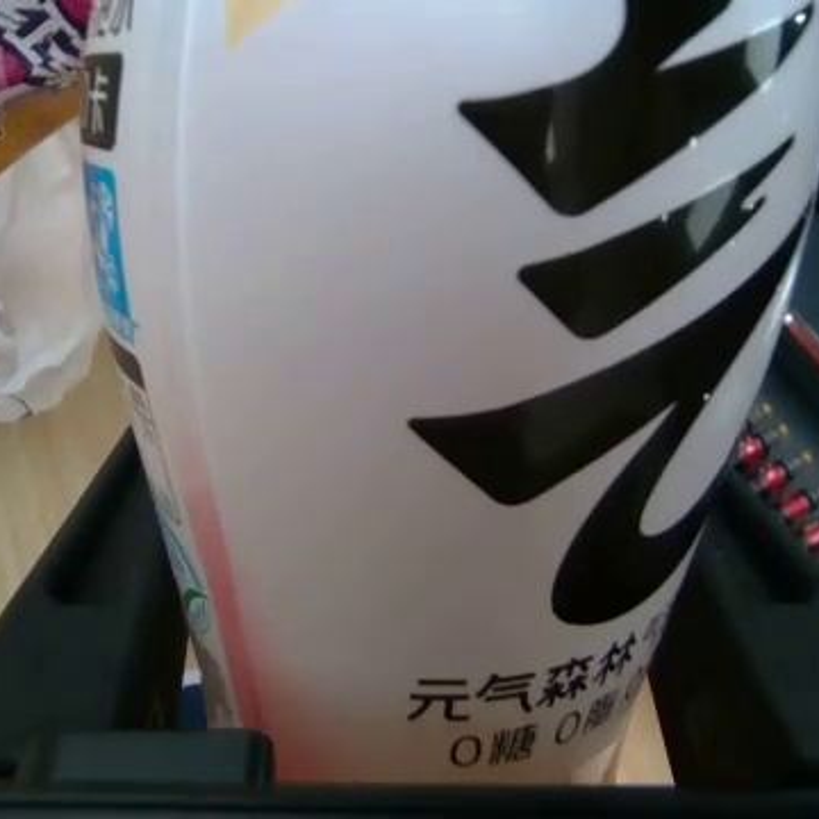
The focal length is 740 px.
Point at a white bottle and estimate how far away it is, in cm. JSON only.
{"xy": [490, 390], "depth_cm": 5.8}
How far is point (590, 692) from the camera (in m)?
0.080
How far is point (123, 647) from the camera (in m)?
0.072
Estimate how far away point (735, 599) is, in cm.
7.9
